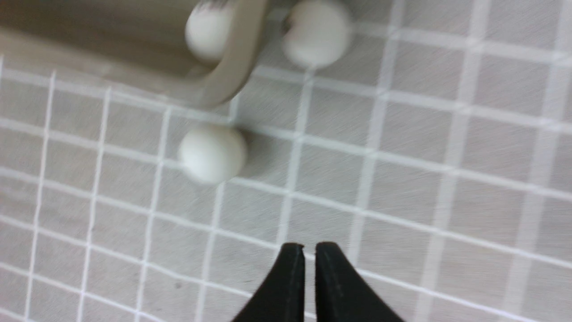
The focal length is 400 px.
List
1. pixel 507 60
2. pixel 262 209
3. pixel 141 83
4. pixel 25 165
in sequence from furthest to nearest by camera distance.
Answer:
pixel 25 165
pixel 262 209
pixel 507 60
pixel 141 83

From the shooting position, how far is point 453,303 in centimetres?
27.2

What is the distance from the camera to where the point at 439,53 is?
0.263 m

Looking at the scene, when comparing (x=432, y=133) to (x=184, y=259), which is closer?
(x=432, y=133)

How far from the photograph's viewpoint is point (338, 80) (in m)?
0.276

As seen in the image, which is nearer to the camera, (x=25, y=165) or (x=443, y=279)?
(x=443, y=279)

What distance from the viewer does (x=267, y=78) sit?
0.286 metres

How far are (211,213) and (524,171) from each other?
21.4 centimetres

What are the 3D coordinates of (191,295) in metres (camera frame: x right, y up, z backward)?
(-0.079, -0.098, -0.312)

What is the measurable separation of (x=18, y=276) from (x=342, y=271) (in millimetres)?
355

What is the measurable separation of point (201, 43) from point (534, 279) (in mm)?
256

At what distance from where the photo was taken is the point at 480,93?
25.9cm

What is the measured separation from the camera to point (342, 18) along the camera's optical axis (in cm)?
24.5

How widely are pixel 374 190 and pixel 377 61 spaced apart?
8.7 centimetres

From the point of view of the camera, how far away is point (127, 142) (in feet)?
1.023

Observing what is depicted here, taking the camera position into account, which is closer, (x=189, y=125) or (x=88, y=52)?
(x=88, y=52)

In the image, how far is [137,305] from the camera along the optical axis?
32.3 centimetres

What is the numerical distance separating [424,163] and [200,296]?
0.192 meters

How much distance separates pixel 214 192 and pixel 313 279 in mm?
95

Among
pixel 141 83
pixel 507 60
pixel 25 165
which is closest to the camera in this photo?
pixel 141 83

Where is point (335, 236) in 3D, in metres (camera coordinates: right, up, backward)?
(0.029, -0.048, -0.284)

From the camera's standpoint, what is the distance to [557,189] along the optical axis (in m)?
0.252

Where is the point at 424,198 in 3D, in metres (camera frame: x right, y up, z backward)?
(0.086, -0.020, -0.269)
